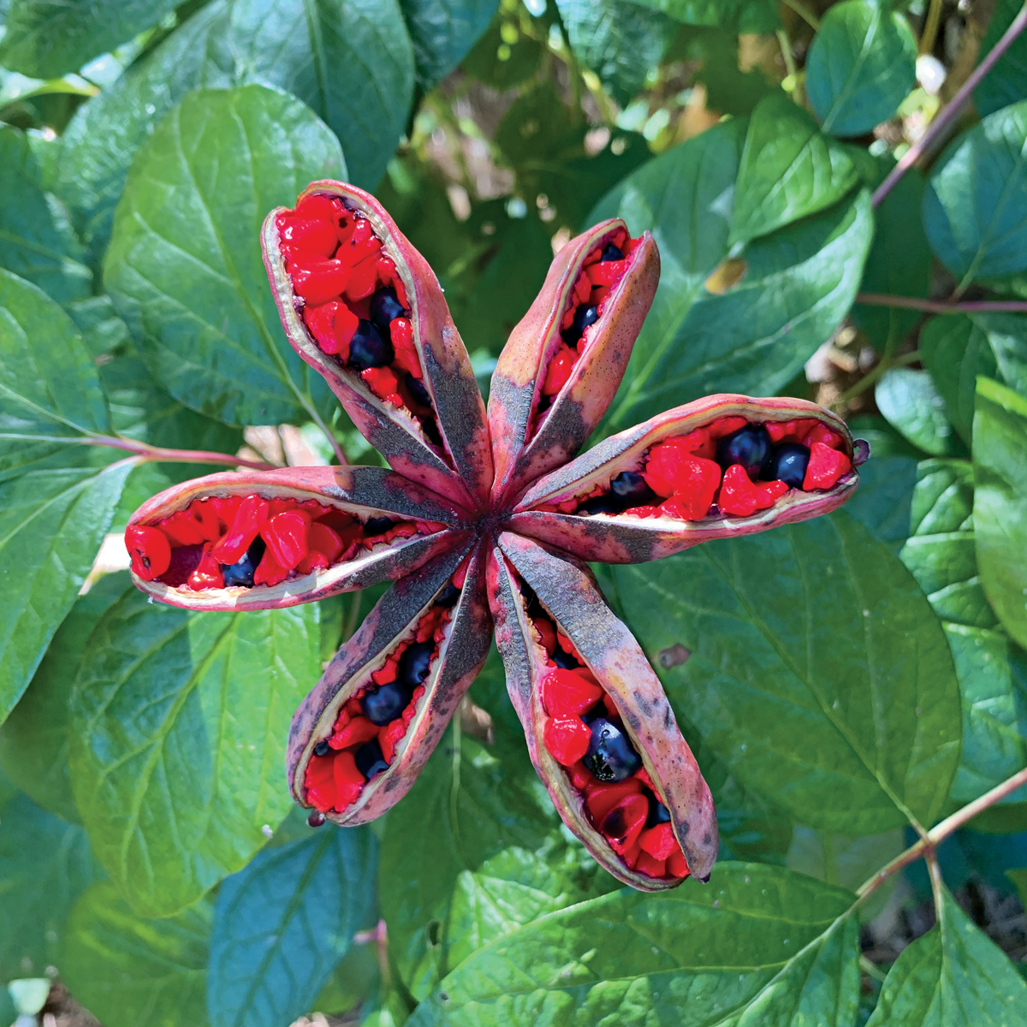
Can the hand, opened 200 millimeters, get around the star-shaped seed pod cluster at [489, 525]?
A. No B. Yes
B
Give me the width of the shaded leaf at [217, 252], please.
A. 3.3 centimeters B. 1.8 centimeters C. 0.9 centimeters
A
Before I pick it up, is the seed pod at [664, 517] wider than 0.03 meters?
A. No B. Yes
A
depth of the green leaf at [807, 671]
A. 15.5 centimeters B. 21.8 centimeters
A
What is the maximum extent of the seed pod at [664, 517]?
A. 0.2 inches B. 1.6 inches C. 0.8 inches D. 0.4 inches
B
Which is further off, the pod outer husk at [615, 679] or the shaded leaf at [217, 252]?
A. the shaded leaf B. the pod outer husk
A
